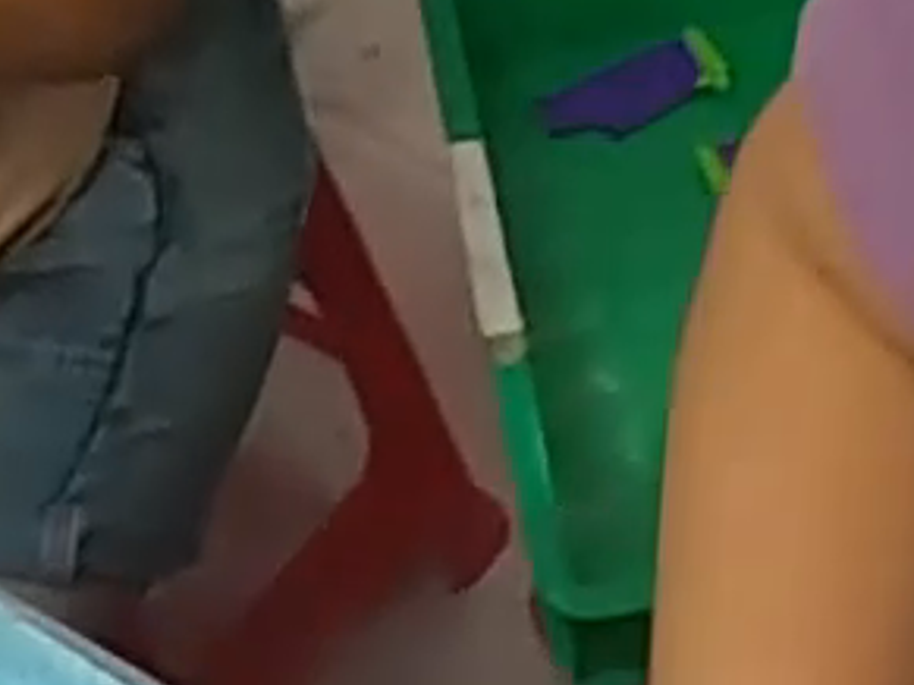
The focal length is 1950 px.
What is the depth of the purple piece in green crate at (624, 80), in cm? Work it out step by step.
Endpoints: (546, 132), (720, 52)
True span ≈ 9.1 cm
Span in pixels = sqrt((720 - 546)^2 + (132 - 52)^2) = 192 px
Distance from the camera = focal length * true span / span in pixels = 1950 * 9.1 / 192 = 92.4 cm
